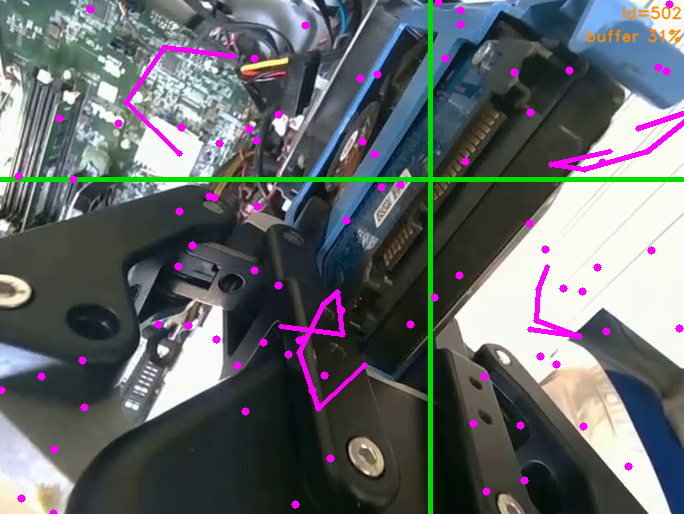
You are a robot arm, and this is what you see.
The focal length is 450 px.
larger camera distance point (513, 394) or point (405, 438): Point (513, 394)
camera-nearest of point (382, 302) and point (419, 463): Point (419, 463)
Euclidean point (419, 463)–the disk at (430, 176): 6 cm
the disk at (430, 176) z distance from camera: 10 cm
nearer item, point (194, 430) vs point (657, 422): Point (194, 430)
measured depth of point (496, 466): 8 cm
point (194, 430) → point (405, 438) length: 4 cm
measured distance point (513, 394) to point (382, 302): 4 cm
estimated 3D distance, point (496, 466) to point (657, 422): 88 cm
